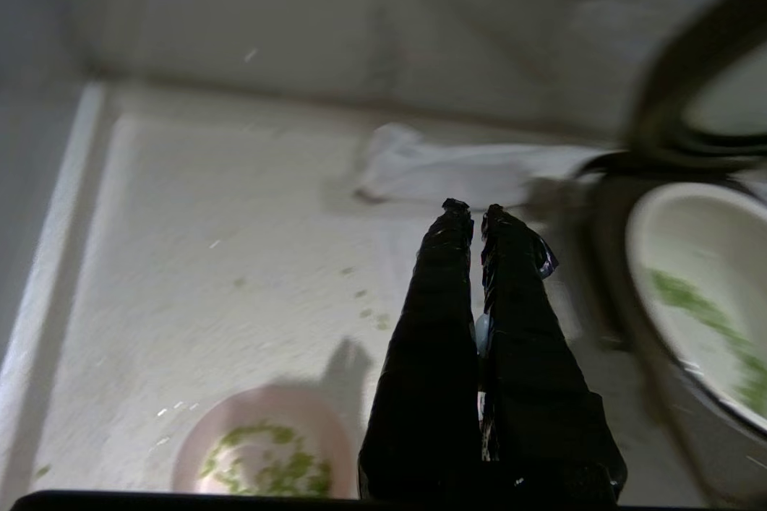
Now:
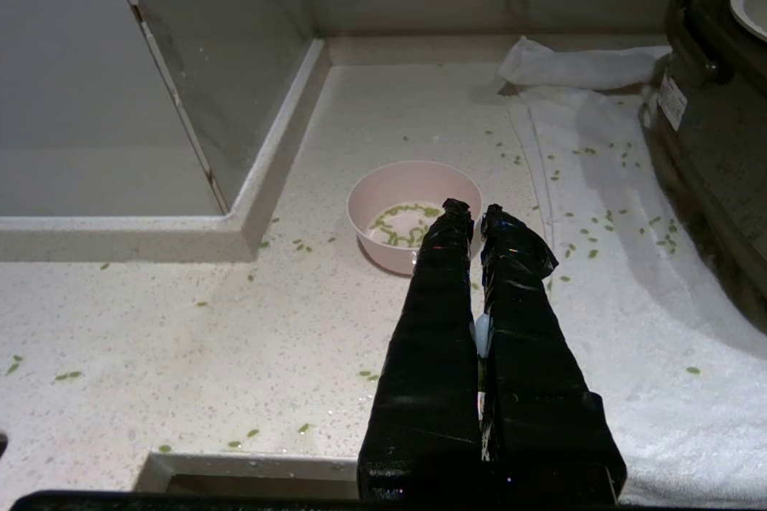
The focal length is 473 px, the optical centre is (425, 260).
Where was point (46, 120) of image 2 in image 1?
out of view
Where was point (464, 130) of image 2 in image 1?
[316, 266]
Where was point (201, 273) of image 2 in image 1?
out of view
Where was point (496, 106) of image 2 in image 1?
[356, 220]
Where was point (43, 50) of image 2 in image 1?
out of view
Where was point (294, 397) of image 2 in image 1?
out of view
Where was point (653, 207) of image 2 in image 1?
hidden
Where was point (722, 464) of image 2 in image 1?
out of view
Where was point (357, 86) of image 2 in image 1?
[162, 170]
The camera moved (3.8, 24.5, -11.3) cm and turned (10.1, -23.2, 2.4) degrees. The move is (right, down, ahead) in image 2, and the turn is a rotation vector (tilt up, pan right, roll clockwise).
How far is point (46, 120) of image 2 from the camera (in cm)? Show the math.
Same point in image 1: out of view, so can't triangulate
Estimated depth ≈ 34.8 cm
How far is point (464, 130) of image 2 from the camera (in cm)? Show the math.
Same point in image 1: (316, 266)
Lens distortion: small
Corrected for the turn = (316, 266) rotated by (-10.1, 23.2, -2.4) degrees = (513, 352)
Disparity in y = 352 - 130 = 222 px
Pixels from centre = 352 - 260 = 92 px
Depth = (focal length · move down - pixels from centre · move ahead) / disparity = (473 · 24.5 - 92 · (-11.3)) / 222 = (11588.5 - (-1039.6)) / 222 = 12628.1 / 222 = 56.9 cm
